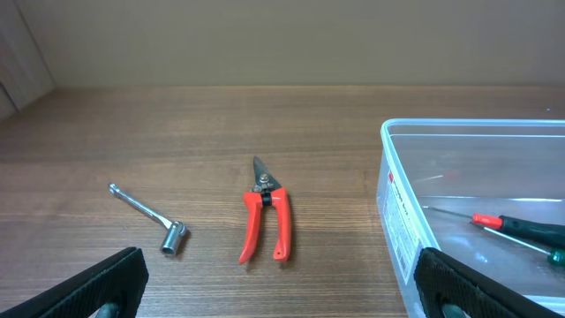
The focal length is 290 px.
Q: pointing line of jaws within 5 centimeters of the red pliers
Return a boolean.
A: False
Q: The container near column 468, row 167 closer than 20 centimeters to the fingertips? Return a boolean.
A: False
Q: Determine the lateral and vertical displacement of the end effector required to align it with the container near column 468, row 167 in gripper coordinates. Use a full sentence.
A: The in-plane displacement from the gripper axis to the container near column 468, row 167 amounts to 20.1 centimeters right and 7.1 centimeters down.
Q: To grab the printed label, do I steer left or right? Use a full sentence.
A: To line up with the printed label, the gripper must shift right.
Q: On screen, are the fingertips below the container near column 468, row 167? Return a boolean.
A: True.
